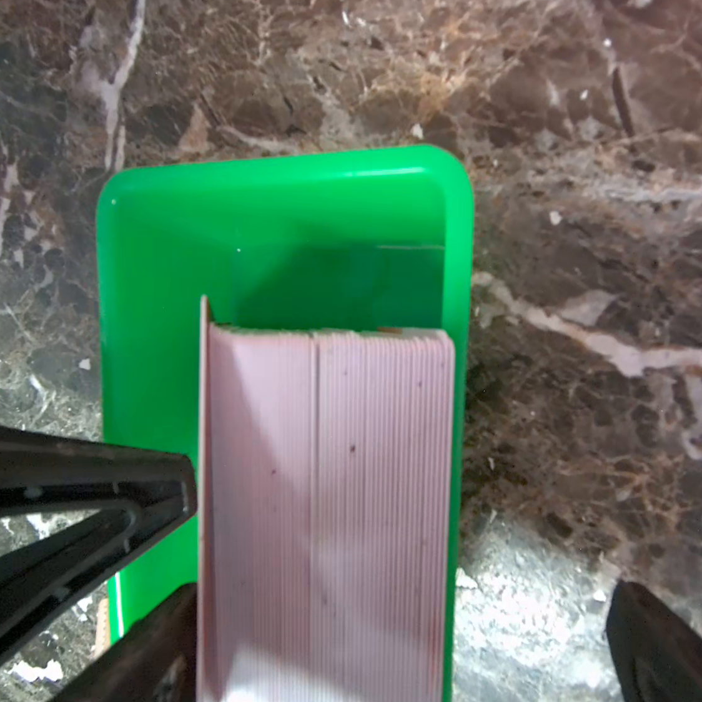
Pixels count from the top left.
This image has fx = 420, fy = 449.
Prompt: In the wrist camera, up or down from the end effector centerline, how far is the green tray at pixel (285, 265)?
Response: Jog 5.4 centimeters up.

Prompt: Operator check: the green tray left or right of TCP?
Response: I'm going with left.

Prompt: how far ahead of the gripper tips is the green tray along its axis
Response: 7.1 centimeters.

